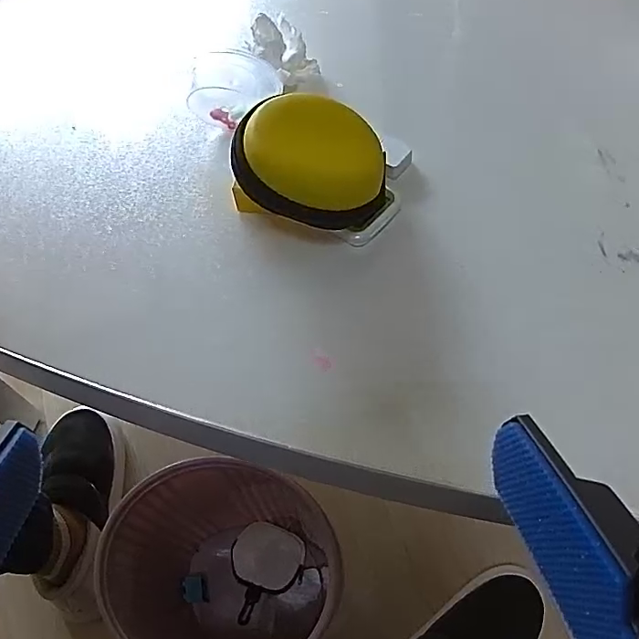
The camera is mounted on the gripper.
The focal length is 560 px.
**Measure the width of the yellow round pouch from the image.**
around 2.9 inches

